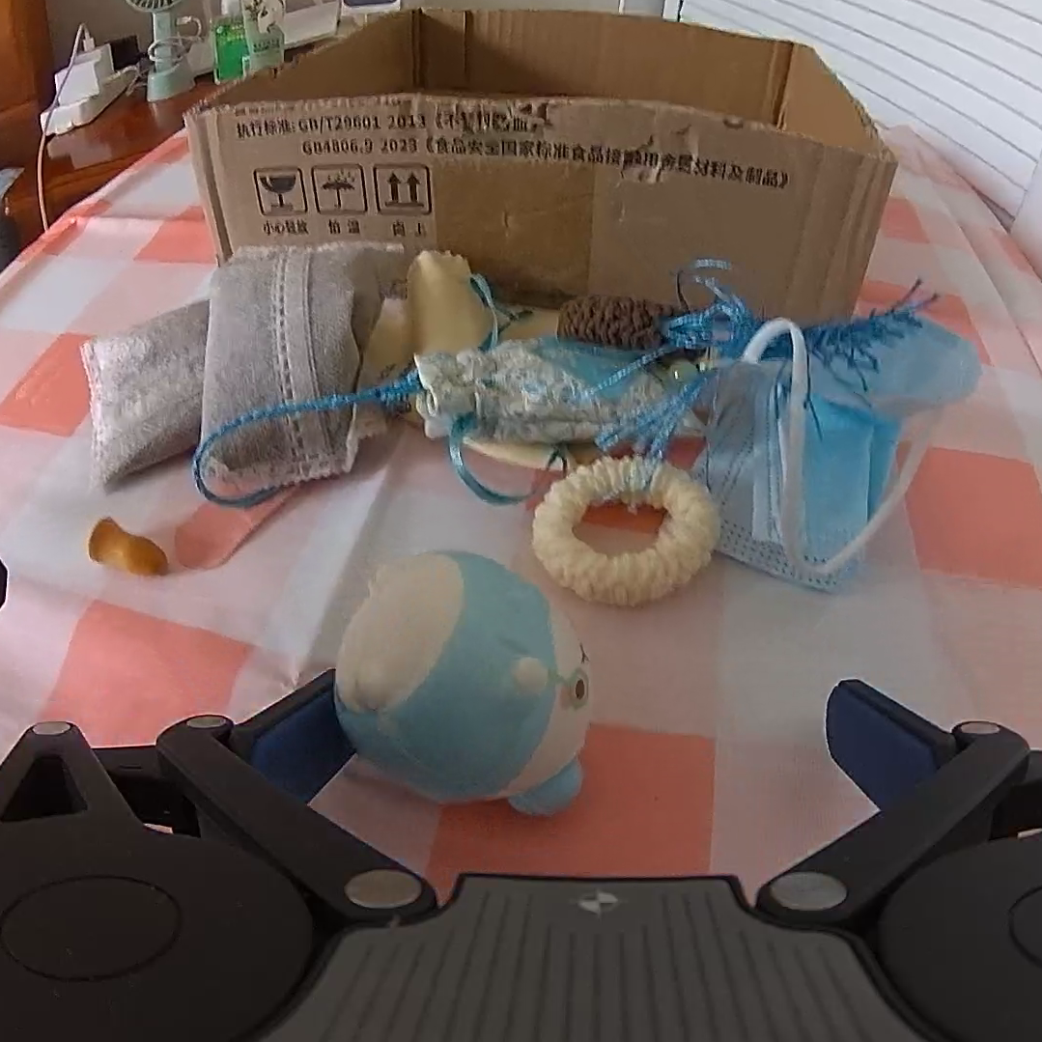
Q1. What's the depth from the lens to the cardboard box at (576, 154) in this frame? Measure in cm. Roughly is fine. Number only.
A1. 21

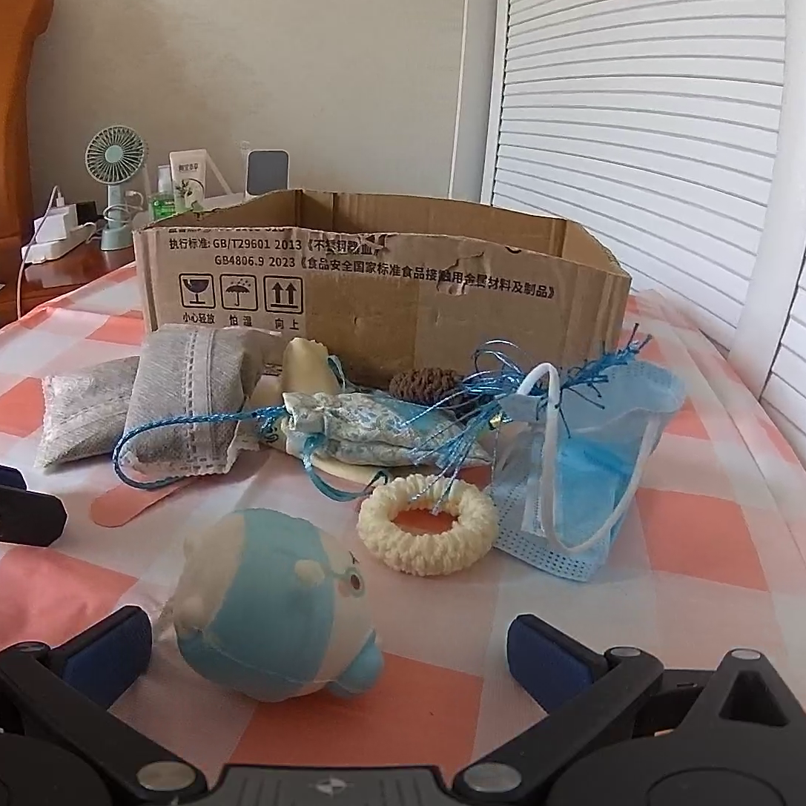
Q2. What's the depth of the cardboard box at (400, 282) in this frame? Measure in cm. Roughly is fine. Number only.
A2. 24

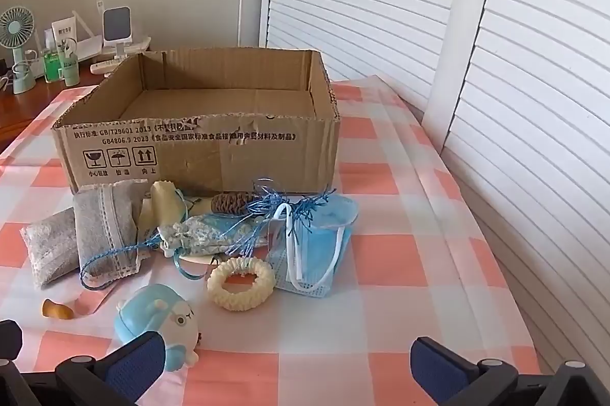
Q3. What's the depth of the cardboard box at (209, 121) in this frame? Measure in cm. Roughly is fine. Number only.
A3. 29

